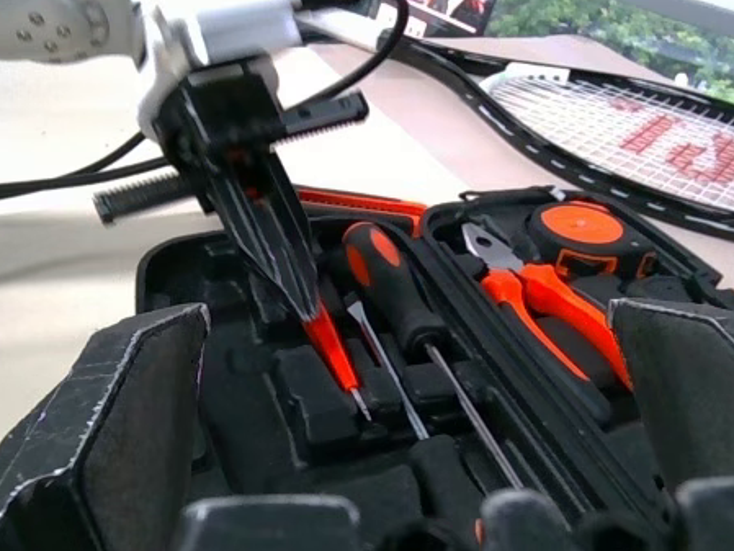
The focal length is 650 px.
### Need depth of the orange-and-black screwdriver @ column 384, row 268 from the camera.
0.309 m

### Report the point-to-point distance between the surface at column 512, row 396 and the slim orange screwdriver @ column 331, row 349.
0.076 m

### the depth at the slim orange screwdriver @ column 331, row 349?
0.270 m

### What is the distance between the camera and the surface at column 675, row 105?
0.630 m

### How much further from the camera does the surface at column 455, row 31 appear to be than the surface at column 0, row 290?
0.516 m

